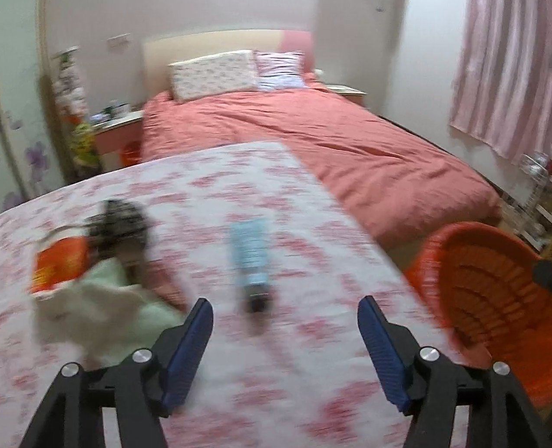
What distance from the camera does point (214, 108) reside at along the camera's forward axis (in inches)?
62.87

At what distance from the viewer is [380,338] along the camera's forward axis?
85mm

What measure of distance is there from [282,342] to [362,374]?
65 mm

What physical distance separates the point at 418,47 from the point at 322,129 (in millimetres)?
2055

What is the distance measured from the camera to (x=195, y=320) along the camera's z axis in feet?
0.313

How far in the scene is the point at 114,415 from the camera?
127 millimetres

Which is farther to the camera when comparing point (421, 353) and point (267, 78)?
point (267, 78)

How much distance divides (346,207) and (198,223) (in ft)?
1.777

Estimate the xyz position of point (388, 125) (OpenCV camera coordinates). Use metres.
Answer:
(0.659, -0.593, 1.417)

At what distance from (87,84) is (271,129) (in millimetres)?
1688

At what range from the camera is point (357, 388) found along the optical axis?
0.504 ft

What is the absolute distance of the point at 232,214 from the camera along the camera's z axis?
11.95 inches

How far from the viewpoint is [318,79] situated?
2.246 m

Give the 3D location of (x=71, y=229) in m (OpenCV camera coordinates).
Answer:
(-0.208, 0.002, 0.213)

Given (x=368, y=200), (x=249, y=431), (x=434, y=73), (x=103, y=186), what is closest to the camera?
(x=249, y=431)

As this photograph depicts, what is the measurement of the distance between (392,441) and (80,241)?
31.0cm

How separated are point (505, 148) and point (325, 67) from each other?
1.864 metres

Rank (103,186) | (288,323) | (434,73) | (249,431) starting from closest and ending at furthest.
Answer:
(249,431)
(288,323)
(103,186)
(434,73)

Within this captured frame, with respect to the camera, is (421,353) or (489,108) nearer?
(421,353)

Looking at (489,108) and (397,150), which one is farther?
(489,108)

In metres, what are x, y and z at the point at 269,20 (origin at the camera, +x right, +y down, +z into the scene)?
(-0.074, -1.809, 1.853)

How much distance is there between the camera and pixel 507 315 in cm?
30.6

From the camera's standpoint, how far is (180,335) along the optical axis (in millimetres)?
85
